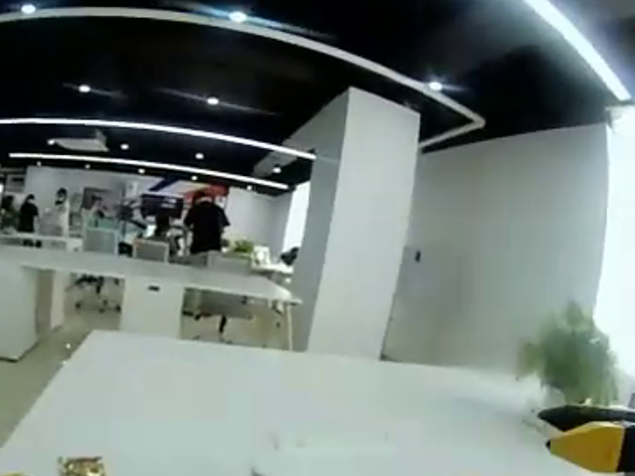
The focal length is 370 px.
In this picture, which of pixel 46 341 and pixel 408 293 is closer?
pixel 46 341

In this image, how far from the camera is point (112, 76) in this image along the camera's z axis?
3468mm

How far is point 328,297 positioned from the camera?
2.90 meters

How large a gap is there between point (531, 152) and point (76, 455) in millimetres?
3339

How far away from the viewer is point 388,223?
3034mm

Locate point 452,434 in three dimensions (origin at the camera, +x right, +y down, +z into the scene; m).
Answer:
(0.337, 0.429, 0.744)

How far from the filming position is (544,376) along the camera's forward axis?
945 millimetres

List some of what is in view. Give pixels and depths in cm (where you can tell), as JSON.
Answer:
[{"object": "small gold packet", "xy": [82, 469], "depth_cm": 35.3}, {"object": "broad white table", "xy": [367, 438], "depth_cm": 66.4}, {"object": "potted plant", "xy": [570, 353]}]

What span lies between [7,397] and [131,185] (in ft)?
12.64

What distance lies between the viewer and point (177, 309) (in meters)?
2.29

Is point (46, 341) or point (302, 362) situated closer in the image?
point (302, 362)

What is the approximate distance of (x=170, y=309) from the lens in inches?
89.29

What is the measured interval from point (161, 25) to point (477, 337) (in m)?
3.65

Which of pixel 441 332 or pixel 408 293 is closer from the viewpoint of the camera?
pixel 441 332

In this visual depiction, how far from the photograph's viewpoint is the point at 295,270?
335.9 centimetres

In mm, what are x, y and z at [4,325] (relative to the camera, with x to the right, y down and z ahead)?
(-2152, 508, 1868)

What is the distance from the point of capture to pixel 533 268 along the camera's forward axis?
2.50 m

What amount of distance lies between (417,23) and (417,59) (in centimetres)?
41.2
